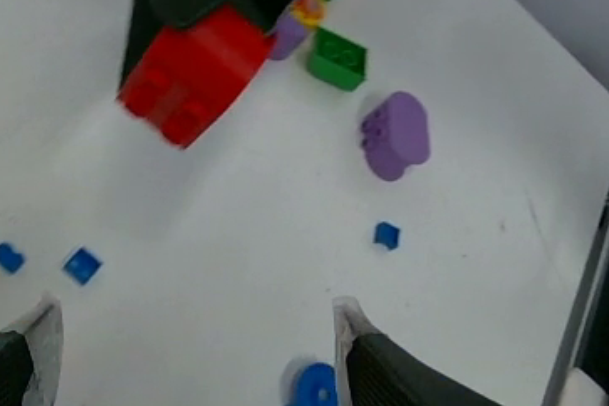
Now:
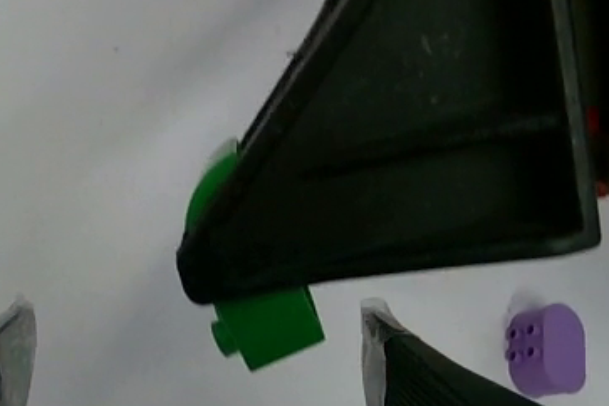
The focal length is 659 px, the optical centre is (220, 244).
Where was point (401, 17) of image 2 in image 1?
moved
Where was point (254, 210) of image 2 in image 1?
moved
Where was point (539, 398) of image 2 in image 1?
[394, 181]
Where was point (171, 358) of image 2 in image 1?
[36, 133]
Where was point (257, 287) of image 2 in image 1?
moved
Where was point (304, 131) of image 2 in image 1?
moved
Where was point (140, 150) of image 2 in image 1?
out of view
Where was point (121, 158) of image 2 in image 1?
out of view
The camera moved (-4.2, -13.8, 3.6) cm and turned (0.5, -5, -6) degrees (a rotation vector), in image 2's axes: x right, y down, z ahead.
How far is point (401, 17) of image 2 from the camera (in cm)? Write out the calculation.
Same point in image 1: it moved, so can't triangulate
Depth by eye ≈ 11.9 cm
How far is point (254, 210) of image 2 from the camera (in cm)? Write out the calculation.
Same point in image 1: it moved, so can't triangulate
Depth by eye ≈ 13.3 cm
